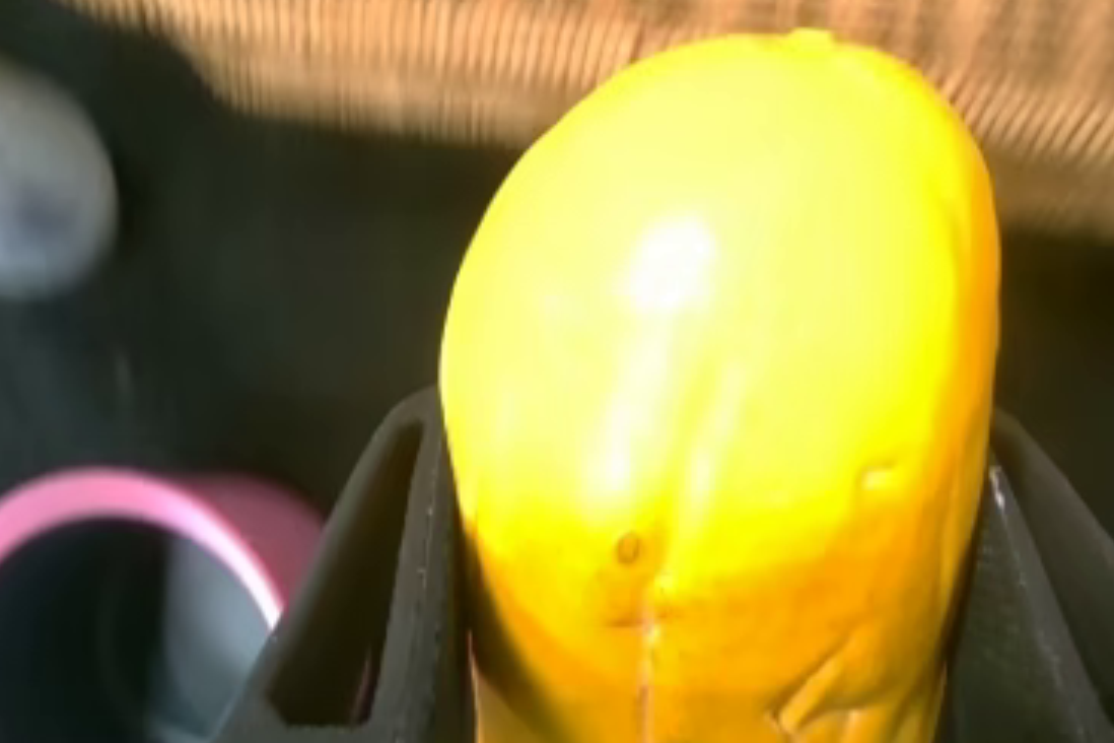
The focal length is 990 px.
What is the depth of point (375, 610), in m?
0.103
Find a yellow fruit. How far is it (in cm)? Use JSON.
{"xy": [722, 342], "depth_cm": 9.4}
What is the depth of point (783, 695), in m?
0.105
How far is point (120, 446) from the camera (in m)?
0.264
